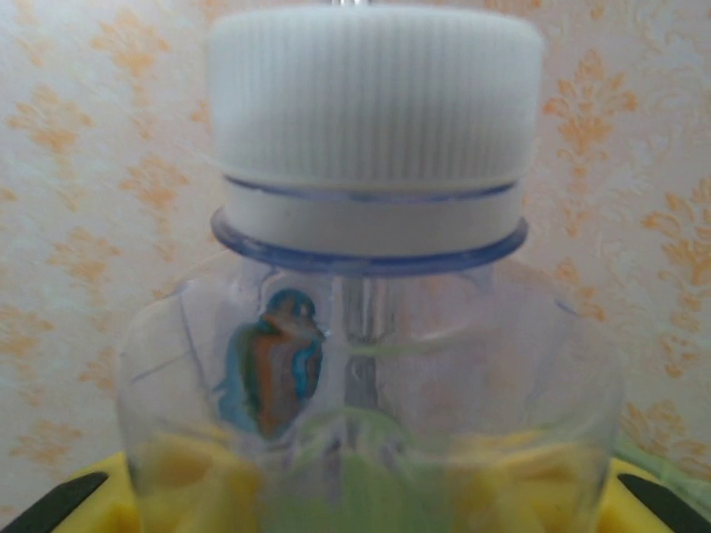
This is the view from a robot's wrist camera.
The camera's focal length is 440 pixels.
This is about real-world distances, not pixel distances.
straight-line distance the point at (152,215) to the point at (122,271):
2.4 in
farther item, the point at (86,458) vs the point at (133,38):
The point at (86,458)
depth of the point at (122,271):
16.7 in
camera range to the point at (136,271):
16.9 in
